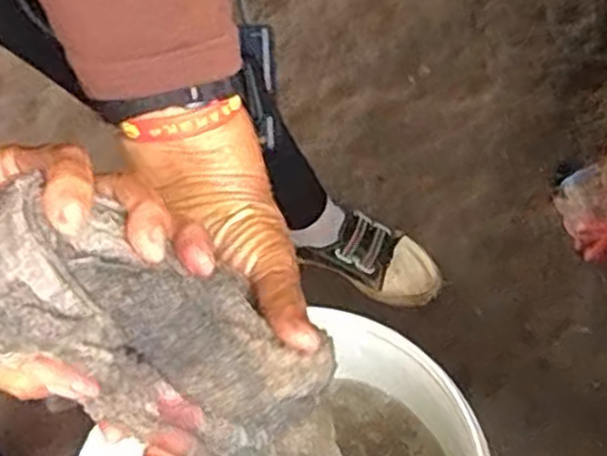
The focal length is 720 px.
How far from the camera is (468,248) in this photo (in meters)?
0.944

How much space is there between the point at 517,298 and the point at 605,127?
0.327 metres

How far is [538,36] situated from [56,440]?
890mm

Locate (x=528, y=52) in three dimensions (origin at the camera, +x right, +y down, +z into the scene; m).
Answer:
(0.360, -0.281, 1.111)

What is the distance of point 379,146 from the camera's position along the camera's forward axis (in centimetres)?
105.7

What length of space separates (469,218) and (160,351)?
73.9 centimetres

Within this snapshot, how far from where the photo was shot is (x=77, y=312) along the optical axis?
0.290 metres

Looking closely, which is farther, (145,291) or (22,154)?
(22,154)

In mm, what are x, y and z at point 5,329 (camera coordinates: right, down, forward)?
(-105, 37, 286)

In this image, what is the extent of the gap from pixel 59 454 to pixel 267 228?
24.18 inches

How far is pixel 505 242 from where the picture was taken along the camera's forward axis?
3.083 ft

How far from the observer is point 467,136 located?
1033 mm

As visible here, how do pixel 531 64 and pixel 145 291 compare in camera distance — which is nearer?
pixel 145 291

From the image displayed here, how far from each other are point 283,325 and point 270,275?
0.129ft

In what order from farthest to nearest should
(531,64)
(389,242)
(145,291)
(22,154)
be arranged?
(531,64) > (389,242) > (22,154) > (145,291)

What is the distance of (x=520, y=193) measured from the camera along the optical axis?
96.4 cm

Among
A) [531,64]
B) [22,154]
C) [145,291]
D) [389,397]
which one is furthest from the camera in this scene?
[531,64]

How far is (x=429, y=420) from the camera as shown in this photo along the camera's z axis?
2.014 ft

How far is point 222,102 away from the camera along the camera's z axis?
375mm

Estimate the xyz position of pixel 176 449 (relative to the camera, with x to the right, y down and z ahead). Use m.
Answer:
(-0.058, 0.105, 0.355)

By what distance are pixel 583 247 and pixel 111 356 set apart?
2.449 feet

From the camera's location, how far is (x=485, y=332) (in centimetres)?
87.7

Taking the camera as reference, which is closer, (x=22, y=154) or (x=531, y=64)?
(x=22, y=154)
